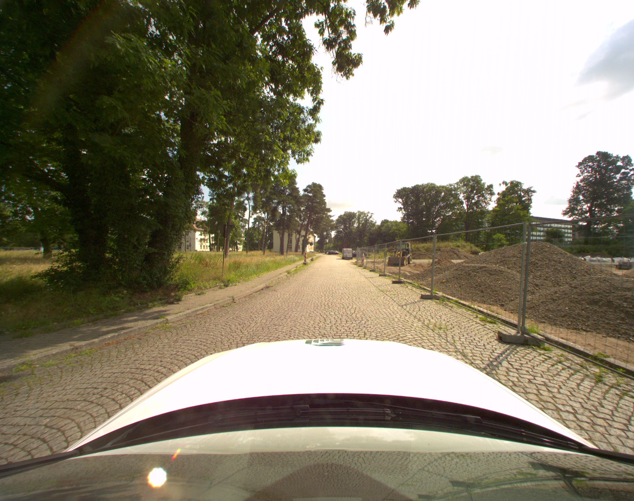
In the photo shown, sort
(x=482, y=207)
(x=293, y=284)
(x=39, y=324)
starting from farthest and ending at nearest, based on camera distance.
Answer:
(x=482, y=207)
(x=293, y=284)
(x=39, y=324)

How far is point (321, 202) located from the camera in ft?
187

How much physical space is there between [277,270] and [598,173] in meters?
72.6

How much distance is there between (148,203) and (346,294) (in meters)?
6.59

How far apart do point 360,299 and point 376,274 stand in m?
8.67

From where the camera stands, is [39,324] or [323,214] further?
[323,214]

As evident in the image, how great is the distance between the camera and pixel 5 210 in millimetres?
19630

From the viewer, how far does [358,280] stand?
40.1 feet

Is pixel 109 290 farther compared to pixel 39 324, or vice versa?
pixel 109 290

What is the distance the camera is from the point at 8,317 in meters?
4.55

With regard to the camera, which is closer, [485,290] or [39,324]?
[39,324]

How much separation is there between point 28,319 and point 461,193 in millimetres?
94030

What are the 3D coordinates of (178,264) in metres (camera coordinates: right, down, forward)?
(-4.88, 0.51, 8.10)

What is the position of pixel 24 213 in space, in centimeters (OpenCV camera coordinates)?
(-2905, -346, 2319)

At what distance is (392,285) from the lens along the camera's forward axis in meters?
10.0

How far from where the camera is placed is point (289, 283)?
11.3m

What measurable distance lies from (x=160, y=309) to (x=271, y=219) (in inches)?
1952

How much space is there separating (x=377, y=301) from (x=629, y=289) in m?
5.94

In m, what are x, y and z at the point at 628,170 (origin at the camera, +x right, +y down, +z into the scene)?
(63.02, -15.88, 48.76)

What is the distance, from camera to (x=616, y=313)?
17.9 feet

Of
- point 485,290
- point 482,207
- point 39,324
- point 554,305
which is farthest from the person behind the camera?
point 482,207

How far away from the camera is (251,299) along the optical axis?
768cm

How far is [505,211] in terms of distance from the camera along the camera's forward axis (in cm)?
6275
